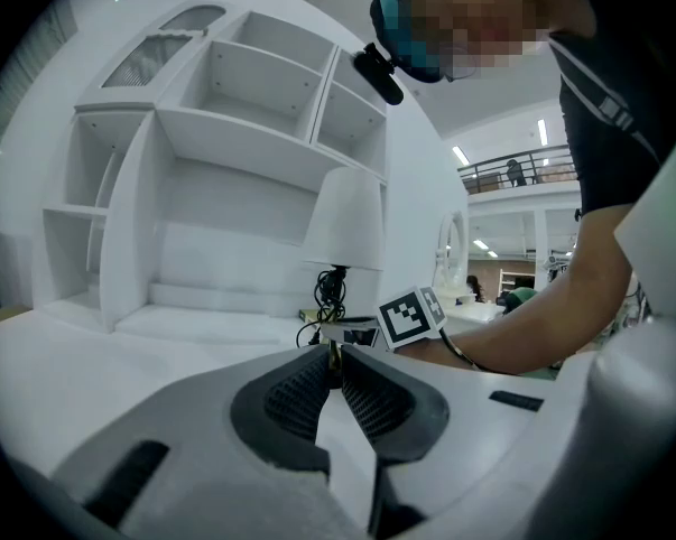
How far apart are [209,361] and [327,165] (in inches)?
21.67

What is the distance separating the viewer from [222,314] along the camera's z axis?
0.47m

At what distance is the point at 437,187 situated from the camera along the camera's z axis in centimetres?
116.2

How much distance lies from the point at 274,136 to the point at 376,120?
1.508 feet

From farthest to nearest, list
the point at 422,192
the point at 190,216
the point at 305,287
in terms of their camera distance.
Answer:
the point at 422,192
the point at 305,287
the point at 190,216

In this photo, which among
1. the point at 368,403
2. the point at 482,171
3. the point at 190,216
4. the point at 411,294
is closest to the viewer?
the point at 368,403

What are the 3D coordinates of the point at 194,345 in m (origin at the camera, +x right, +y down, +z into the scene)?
(-0.302, 0.164, 0.280)

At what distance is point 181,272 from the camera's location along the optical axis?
1.384ft

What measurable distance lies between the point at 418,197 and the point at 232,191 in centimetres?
104.5

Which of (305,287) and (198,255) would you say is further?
(305,287)

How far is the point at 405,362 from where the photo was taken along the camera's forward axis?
0.08 meters

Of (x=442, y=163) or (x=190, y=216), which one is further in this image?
(x=442, y=163)

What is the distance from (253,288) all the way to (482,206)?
3.96 metres

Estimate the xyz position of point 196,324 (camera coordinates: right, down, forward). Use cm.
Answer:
(-36.9, 14.7, 36.0)

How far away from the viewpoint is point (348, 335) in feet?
0.86

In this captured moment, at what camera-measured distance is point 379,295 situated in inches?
20.66

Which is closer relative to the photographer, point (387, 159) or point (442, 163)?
point (387, 159)

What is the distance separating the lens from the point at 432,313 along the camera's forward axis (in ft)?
0.64

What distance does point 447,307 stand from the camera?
107.4 cm

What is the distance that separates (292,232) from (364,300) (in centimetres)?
36.3

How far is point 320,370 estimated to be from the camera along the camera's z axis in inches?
3.66

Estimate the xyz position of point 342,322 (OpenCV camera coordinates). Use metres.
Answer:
(0.008, 0.094, 0.298)

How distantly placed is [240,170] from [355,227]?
0.52 meters
